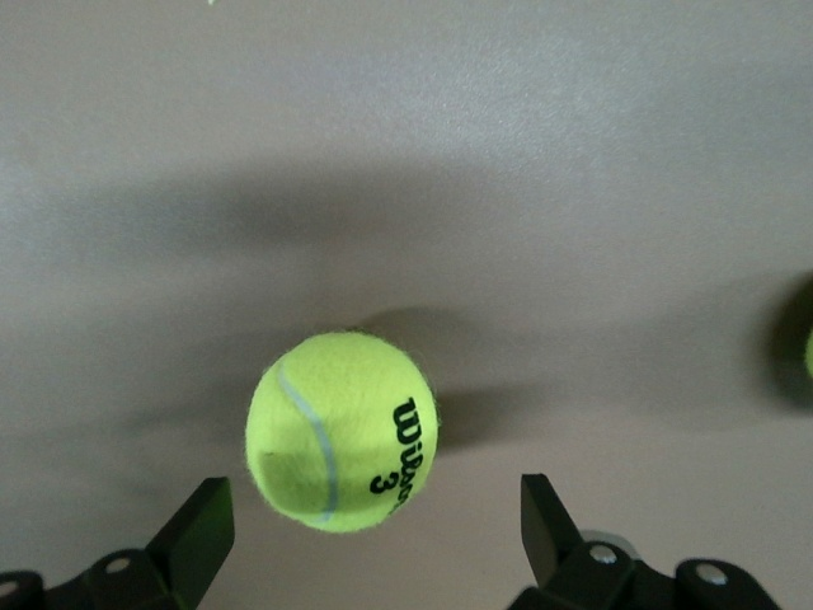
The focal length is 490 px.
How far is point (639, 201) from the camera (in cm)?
18.6
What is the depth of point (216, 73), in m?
0.173
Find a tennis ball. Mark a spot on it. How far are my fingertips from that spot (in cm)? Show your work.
Where the fingertips would meet: at (377, 486), depth ≈ 16.4 cm
Tennis ball: at (343, 416), depth ≈ 14.6 cm
Forward = object depth - fingertip depth = 14.6 - 16.4 = -1.8 cm
Right of the fingertips ≈ -0.9 cm
Down from the fingertips ≈ -2.7 cm
Straight-line distance = √(forward² + right² + down²) = √((-1.8)² + (-0.9)² + (-2.7)²) = 3.4 cm
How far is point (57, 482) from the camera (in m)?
0.218
